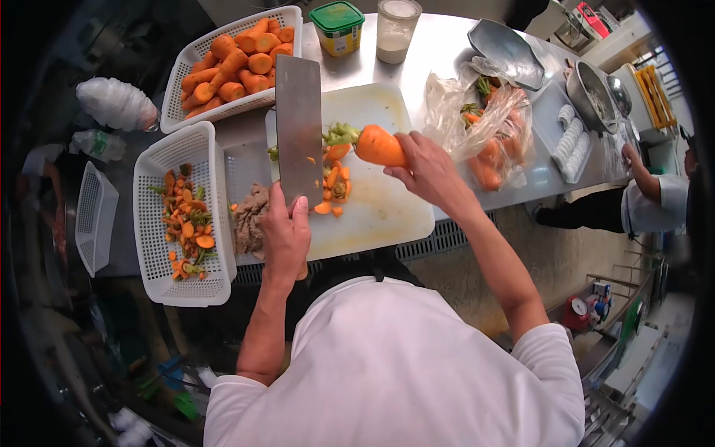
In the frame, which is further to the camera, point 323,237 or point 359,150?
point 323,237

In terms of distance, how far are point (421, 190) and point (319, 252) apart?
271 millimetres

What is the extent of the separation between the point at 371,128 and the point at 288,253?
222mm

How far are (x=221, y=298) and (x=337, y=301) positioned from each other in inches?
10.72

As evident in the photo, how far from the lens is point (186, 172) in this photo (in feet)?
1.71

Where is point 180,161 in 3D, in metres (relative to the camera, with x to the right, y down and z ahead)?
(-0.546, -0.190, 0.531)

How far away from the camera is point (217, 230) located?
1.379 ft

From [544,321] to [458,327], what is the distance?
0.493 feet

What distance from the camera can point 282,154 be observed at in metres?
0.27

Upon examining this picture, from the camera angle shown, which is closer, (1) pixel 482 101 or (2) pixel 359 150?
(2) pixel 359 150

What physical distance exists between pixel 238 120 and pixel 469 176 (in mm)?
640

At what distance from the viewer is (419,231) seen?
0.50 metres

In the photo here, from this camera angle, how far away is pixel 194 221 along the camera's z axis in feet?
1.57

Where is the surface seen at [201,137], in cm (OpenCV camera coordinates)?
(-40.1, -22.2, 46.0)

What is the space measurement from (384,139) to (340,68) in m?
0.39

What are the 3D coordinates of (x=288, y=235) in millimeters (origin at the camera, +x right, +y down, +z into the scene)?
(-86, 16, 279)

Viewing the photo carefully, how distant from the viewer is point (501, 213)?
1427 mm

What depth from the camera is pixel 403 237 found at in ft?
1.63

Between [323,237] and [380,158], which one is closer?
[380,158]

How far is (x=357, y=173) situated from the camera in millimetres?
495

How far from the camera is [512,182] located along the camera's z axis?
46.9cm
